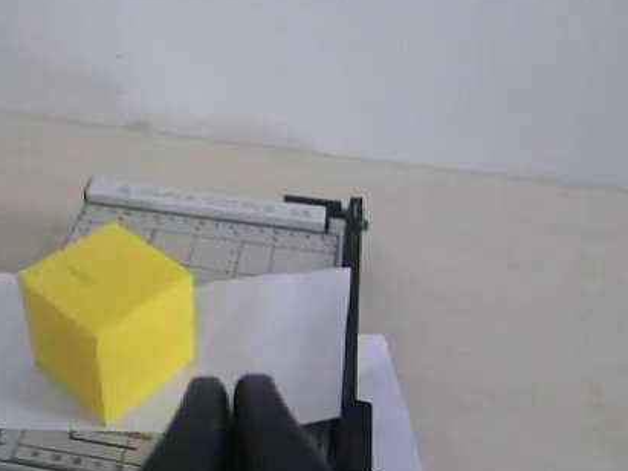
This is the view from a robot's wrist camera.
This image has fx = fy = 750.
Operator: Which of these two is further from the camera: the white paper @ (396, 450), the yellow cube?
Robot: the white paper
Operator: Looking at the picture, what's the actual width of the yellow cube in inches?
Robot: 3.5 inches
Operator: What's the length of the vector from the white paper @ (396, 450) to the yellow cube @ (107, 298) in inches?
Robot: 7.0 inches
